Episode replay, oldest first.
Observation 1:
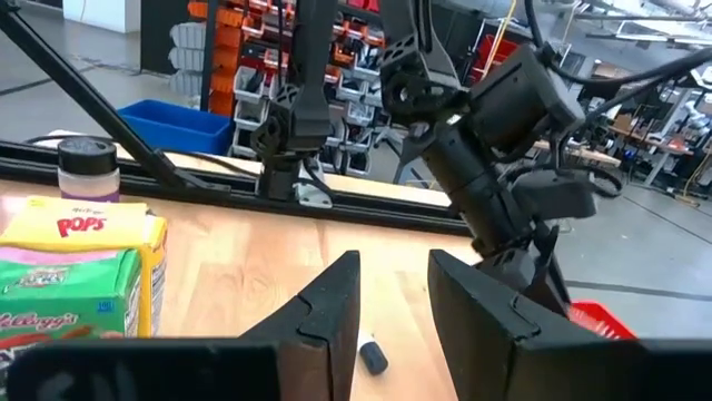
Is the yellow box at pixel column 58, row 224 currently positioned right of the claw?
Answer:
No.
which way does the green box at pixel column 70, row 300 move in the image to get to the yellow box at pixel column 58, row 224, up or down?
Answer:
Up.
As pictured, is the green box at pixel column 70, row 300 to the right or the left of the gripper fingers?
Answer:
Left.
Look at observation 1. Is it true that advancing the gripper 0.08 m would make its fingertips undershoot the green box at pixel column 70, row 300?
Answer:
No.
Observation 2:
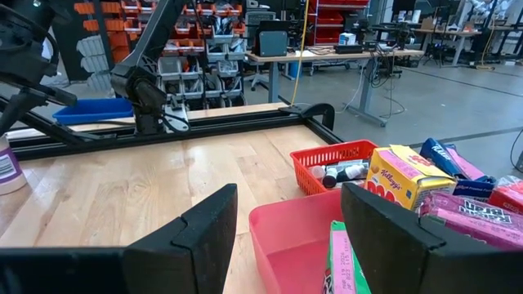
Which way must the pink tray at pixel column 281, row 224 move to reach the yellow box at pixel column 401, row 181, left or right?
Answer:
Right.
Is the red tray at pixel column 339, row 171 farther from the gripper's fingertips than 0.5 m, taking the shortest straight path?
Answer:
No.
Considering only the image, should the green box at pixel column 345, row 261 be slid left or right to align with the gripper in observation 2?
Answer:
Left.
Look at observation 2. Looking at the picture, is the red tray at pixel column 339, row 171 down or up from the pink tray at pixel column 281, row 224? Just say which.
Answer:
Up.
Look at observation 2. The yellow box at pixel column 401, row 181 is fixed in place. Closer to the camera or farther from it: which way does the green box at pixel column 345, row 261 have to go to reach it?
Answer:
Farther.
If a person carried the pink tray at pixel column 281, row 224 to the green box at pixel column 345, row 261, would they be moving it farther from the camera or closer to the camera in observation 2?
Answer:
Closer.
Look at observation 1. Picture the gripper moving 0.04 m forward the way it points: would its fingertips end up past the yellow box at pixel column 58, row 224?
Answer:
No.
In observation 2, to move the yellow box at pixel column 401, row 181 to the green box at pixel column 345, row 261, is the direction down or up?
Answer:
Down.
